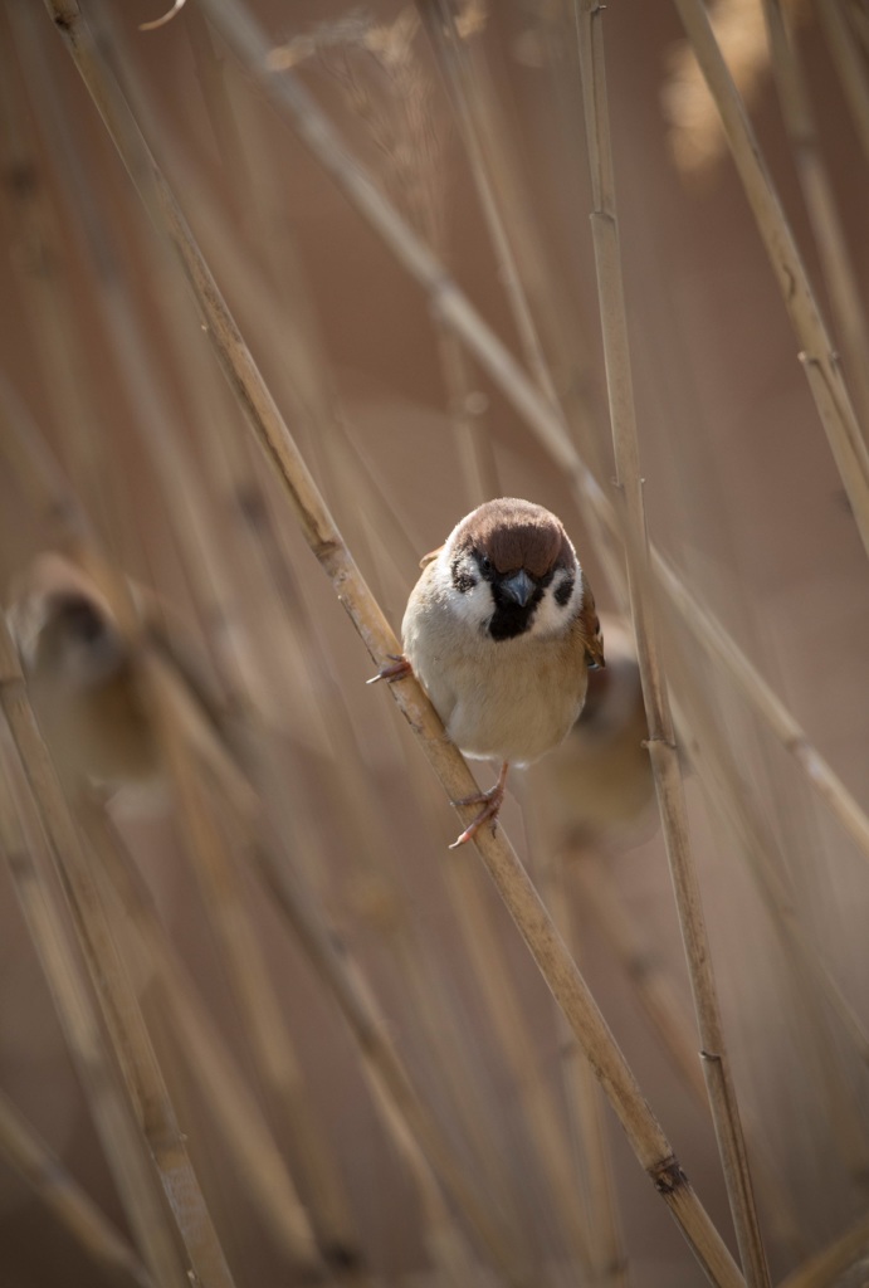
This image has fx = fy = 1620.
**Question:** open gripper how much for the sparrow @ (502, 639), in inches? Number only.
**Answer:** 1.8

